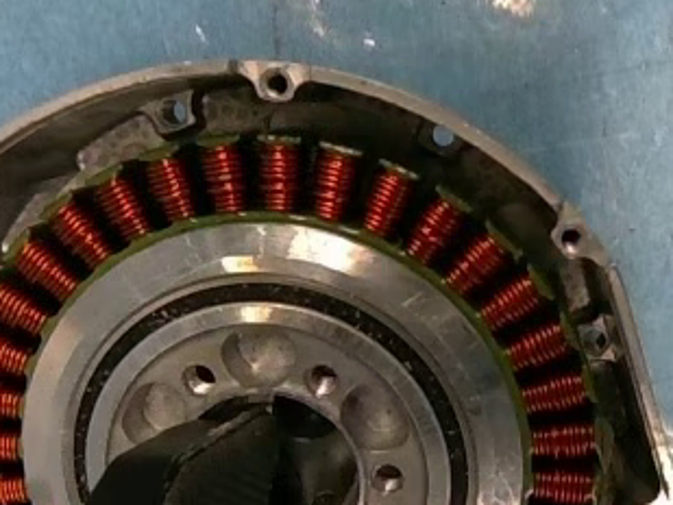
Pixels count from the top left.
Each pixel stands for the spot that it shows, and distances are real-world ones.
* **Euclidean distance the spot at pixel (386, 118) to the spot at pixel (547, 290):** 2.8cm
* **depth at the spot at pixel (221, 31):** 12.9cm
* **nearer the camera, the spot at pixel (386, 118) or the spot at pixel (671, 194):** The spot at pixel (386, 118)
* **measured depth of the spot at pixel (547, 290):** 10.0cm
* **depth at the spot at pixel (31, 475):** 11.1cm
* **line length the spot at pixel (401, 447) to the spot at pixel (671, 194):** 5.8cm
